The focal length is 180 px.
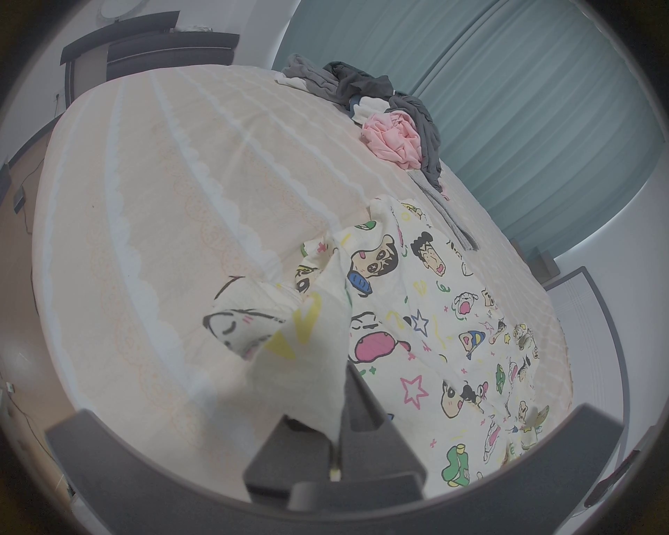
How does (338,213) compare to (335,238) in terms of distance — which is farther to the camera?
(338,213)

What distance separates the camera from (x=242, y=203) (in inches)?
5.23

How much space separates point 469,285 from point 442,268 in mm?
56

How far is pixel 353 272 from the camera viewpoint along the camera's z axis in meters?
0.13

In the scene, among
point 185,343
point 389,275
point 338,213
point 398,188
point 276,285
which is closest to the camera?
point 185,343

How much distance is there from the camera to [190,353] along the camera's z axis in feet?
0.25

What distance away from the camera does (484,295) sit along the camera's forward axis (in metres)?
0.23

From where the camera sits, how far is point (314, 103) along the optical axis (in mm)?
361

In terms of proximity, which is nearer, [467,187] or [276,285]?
[276,285]

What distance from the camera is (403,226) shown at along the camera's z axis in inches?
8.65

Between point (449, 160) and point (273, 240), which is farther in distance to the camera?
point (449, 160)

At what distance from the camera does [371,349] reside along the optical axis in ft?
0.34

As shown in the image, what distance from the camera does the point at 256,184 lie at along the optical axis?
0.15 metres

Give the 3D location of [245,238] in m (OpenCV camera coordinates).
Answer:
(-0.063, -0.021, 0.121)

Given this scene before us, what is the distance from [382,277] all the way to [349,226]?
6.4cm

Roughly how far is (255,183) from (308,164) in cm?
8.1

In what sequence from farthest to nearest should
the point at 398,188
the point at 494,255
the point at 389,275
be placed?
the point at 494,255 → the point at 398,188 → the point at 389,275

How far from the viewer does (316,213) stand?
0.17 meters

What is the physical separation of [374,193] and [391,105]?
0.979 ft

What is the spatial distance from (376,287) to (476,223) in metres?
0.65

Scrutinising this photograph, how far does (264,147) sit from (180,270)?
17.0cm

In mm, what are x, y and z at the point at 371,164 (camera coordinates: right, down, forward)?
(68, -185, 294)

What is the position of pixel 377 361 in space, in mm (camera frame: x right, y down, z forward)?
(27, 58, 103)
